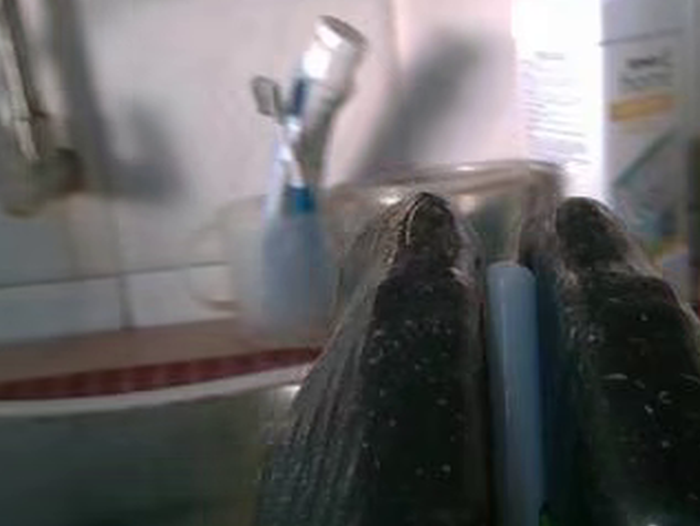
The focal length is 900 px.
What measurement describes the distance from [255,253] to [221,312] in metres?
0.090

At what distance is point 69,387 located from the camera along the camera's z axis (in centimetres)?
52.6

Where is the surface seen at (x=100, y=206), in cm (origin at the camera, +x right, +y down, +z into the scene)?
(-15.7, -3.7, 57.3)

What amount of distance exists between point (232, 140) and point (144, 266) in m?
0.101

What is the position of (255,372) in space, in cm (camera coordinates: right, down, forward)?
(-5.2, 6.0, 51.2)

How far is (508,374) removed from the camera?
0.075 meters

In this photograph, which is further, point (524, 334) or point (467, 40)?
point (467, 40)

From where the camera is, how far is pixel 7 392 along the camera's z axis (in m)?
0.530

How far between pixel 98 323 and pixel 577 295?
55.5 centimetres

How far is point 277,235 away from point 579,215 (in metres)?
0.426

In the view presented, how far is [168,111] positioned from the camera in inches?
21.78

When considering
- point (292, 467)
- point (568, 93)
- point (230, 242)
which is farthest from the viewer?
point (230, 242)

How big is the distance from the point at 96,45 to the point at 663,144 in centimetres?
33.9

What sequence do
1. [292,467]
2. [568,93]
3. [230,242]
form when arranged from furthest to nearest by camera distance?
[230,242] > [568,93] > [292,467]

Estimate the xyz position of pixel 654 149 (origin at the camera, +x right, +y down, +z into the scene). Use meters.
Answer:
(0.165, -0.062, 0.468)

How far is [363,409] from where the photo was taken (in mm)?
63

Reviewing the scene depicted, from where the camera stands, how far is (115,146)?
22.06 inches

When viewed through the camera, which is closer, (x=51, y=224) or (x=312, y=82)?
(x=312, y=82)

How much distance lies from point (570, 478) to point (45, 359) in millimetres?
544

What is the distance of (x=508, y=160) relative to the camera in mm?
545

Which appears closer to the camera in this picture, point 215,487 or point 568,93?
point 568,93

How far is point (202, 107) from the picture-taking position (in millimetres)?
553

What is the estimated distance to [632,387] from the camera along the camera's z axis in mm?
62
